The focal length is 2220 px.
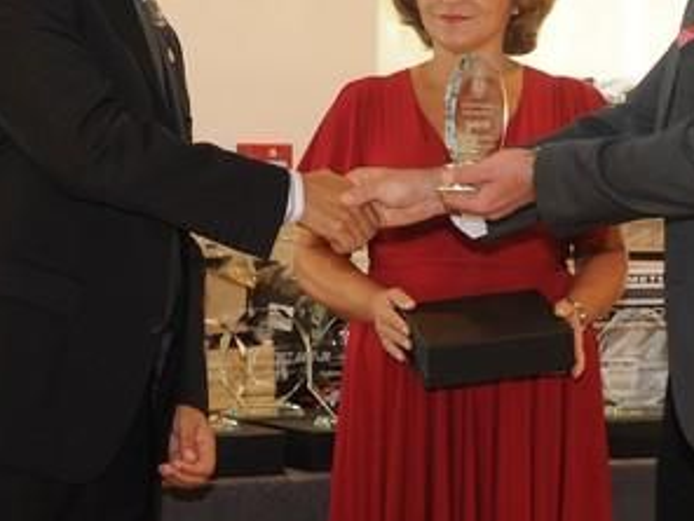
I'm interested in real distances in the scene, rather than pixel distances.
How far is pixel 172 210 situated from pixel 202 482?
0.52m

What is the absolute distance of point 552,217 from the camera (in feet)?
10.1

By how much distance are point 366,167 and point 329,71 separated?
1.07 metres

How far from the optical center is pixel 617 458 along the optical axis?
14.2 feet

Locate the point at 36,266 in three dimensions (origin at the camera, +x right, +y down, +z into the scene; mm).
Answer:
(-433, 7, 3125)

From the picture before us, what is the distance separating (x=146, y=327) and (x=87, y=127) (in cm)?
31

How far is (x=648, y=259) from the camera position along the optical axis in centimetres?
505

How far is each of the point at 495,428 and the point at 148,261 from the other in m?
0.92

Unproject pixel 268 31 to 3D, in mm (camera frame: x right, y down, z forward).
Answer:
(-175, -508, 4919)

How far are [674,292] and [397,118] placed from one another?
1219 mm

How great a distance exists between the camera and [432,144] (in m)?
3.99

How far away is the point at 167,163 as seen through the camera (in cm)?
319

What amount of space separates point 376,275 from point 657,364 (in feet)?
2.84

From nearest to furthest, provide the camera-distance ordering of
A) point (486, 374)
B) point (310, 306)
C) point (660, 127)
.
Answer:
point (660, 127) < point (486, 374) < point (310, 306)

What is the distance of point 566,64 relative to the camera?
5.27 metres

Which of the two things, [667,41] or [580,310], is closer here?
[580,310]

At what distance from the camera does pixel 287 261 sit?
442 centimetres

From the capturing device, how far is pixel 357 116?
4019 mm

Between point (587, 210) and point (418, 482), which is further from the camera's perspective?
point (418, 482)

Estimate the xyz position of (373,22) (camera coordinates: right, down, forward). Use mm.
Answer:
(60, -537, 4992)

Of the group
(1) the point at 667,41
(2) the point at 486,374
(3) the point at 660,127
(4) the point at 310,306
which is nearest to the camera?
(3) the point at 660,127

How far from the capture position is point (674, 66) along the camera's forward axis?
297 centimetres

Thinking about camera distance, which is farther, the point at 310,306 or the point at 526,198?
the point at 310,306
